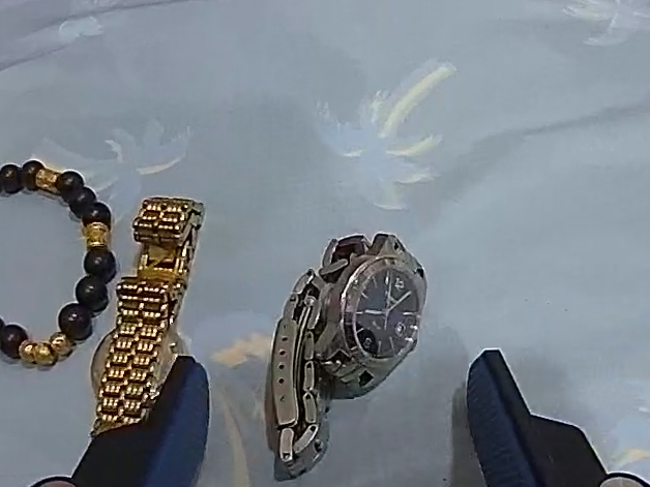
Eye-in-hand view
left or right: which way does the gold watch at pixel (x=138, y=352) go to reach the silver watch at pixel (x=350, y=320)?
right

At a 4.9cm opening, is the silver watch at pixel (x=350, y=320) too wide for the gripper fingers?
no

